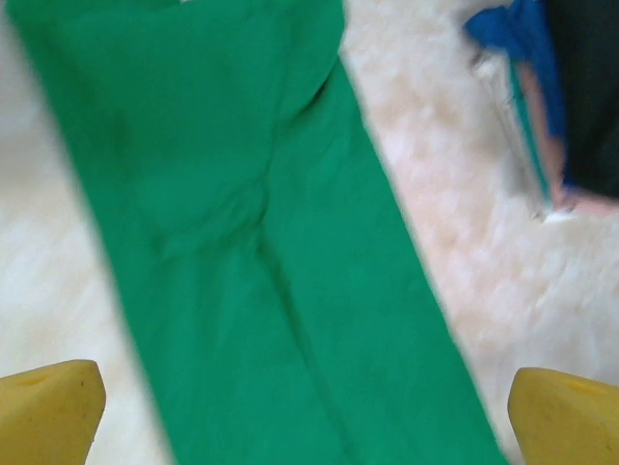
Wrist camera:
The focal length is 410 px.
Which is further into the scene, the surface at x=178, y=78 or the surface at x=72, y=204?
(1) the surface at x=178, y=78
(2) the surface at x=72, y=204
(1) the surface at x=178, y=78

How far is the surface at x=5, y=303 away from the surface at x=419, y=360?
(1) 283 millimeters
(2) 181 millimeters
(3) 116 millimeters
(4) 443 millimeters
(1) 283 millimeters

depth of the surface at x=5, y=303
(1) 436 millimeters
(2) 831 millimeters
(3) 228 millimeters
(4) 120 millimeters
(3) 228 millimeters

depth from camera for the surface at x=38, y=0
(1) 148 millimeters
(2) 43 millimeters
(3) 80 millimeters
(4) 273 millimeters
(4) 273 millimeters

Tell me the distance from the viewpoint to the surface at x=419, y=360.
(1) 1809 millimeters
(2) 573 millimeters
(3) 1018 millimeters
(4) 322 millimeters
(4) 322 millimeters

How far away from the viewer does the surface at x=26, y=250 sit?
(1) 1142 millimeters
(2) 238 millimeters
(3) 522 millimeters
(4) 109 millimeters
(2) 238 millimeters

